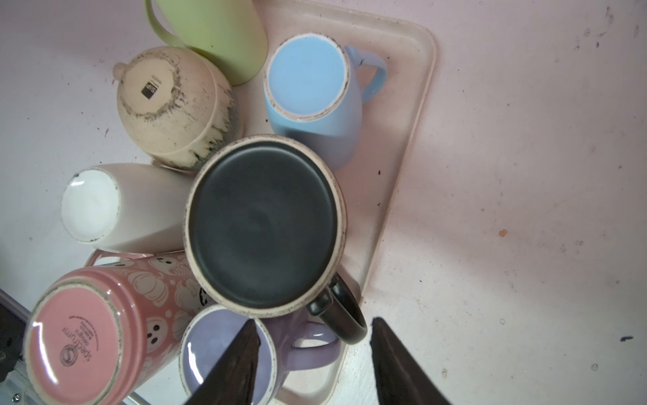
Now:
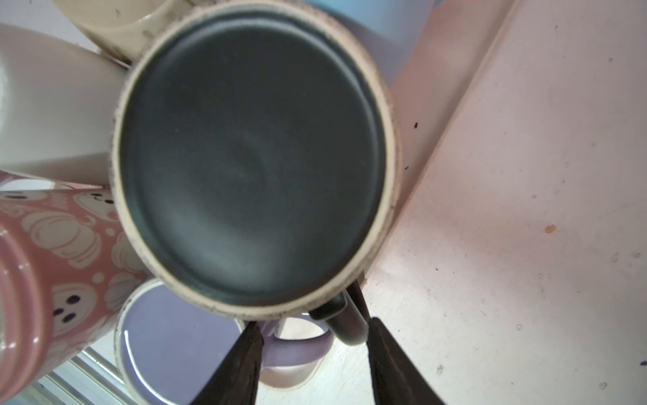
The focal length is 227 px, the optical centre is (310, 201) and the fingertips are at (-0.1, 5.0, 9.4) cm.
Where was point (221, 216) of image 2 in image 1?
[248, 255]
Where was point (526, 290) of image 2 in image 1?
[499, 288]
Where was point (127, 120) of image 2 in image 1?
[192, 208]
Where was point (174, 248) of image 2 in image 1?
[221, 279]
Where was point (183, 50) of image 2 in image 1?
[221, 167]
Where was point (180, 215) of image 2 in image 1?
[224, 258]
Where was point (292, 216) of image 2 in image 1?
[289, 248]
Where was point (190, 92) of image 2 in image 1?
[226, 188]
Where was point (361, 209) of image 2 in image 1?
[327, 238]
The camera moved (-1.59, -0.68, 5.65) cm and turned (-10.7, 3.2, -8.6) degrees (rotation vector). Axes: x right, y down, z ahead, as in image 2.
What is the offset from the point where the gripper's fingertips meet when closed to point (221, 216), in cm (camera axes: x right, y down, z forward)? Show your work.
Match in image 1: (248, 255)
Lens distortion: small, but non-square pixels can throw off triangulation
Depth by eye: about 7.9 cm
Right of the camera = (x - centre x) * depth / focal length = (221 - 310) * 7.9 / 227 = -3.1 cm
Down from the camera = (y - centre y) * depth / focal length = (216 - 201) * 7.9 / 227 = 0.5 cm
From the fingertips = (right, down, depth) - fingertips = (-3.1, 0.5, 7.9) - (-0.1, 5.0, 9.4) = (-3.0, -4.5, -1.5) cm
Is that point where the fingertips would close? no
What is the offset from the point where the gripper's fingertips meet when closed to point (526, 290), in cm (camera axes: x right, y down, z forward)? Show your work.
Match in image 1: (499, 288)
Lens distortion: small
Corrected for the turn = (499, 288) rotated by (10.7, -3.2, 8.6) degrees = (458, 263)
Parallax in x = 458 - 526 = -68 px
Pixels from centre = 458 - 310 = 148 px
Depth = (focal length * move right - pixels from centre * move ahead) / parallax = (227 * (-1.59) - 148 * 5.65) / (-68) = (-360.93 - 836.2) / (-68) = -1197.13 / (-68) = 17.6 cm
Right of the camera: about 16.9 cm
Down from the camera: about 6.5 cm
From the fingertips = (right, down, depth) - fingertips = (16.9, 6.5, 17.6) - (-0.1, 5.0, 9.4) = (17.0, 1.5, 8.2) cm
Is that point where the fingertips would close? no
